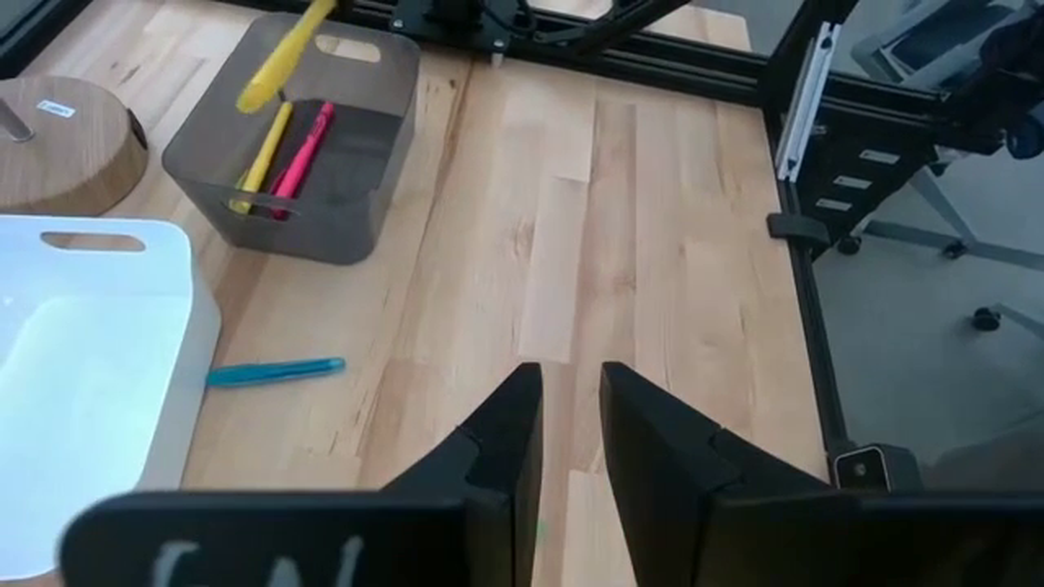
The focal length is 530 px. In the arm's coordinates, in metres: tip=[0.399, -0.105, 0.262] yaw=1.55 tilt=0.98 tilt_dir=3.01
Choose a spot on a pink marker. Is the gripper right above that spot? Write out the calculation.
Pink marker: pixel (291, 176)
Spot straight below the gripper: (472, 577)
Error right in the picture ≈ -0.174 m
Error up in the picture ≈ 0.293 m
Picture right, in the arm's axes = (cos(yaw), sin(yaw)) = (cos(1.55), sin(1.55)) = (0.021, 1.000)
Picture up, in the arm's axes = (-sin(yaw), cos(yaw)) = (-1.000, 0.021)
Move = error right · picture right + error up · picture up = -0.174 · (0.021, 1.000) + 0.293 · (-1.000, 0.021) = (-0.297, -0.168) m
Target = tip + move = (0.399, -0.105) + (-0.297, -0.168) = (0.102, -0.273) m
Distance to move = √((-0.297)² + (-0.168)²) = 0.341 m
Lined up (within 0.02 m)? 0.341 ≥ 0.02, so no
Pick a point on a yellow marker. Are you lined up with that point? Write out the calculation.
Yellow marker: pixel (273, 74)
Spot straight below the gripper: (472, 577)
Error right in the picture ≈ -0.145 m
Error up in the picture ≈ 0.238 m
Picture right, in the arm's axes = (cos(yaw), sin(yaw)) = (cos(1.55), sin(1.55)) = (0.021, 1.000)
Picture up, in the arm's axes = (-sin(yaw), cos(yaw)) = (-1.000, 0.021)
Move = error right · picture right + error up · picture up = -0.145 · (0.021, 1.000) + 0.238 · (-1.000, 0.021) = (-0.241, -0.140) m
Target = tip + move = (0.399, -0.105) + (-0.241, -0.140) = (0.158, -0.245) m
Distance to move = √((-0.241)² + (-0.140)²) = 0.279 m
Lined up (within 0.02 m)? 0.279 ≥ 0.02, so no
